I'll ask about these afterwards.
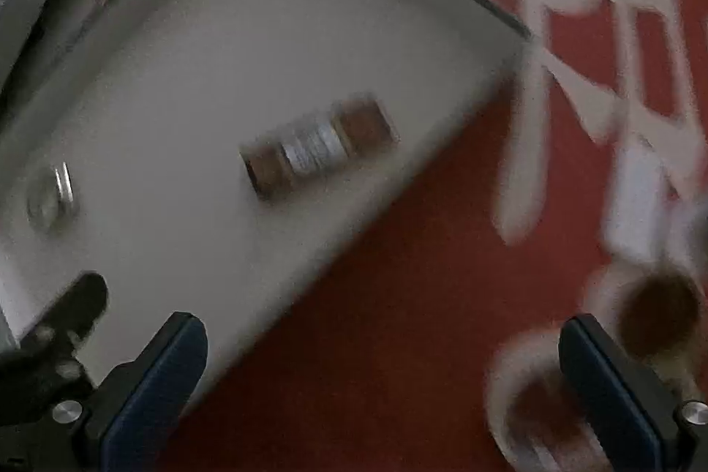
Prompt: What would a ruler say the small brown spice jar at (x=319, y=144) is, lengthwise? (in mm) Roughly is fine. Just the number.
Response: 66

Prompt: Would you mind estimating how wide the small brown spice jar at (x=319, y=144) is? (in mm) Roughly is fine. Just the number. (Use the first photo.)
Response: 28

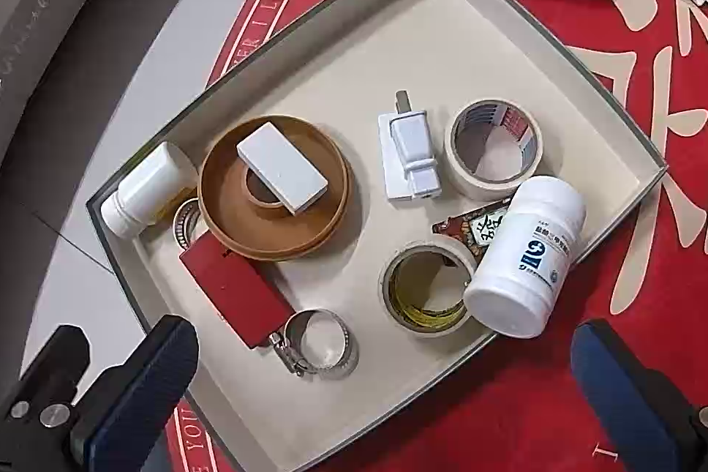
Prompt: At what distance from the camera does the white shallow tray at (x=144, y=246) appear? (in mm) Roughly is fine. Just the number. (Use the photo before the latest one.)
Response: 201

